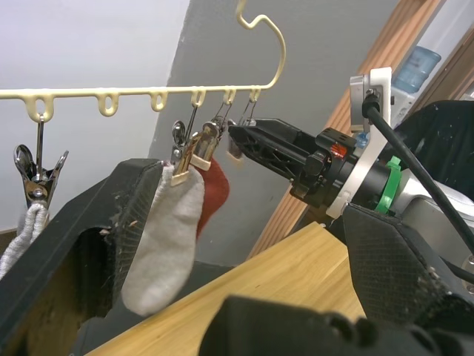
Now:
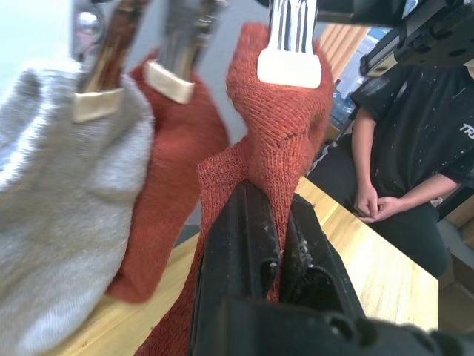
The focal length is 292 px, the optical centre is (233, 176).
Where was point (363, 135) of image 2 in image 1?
hidden
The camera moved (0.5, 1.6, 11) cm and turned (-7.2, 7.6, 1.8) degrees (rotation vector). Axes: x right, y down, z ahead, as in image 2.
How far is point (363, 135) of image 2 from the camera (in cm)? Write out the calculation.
Match in image 1: hidden, so can't triangulate
Depth by eye ≈ 91.0 cm
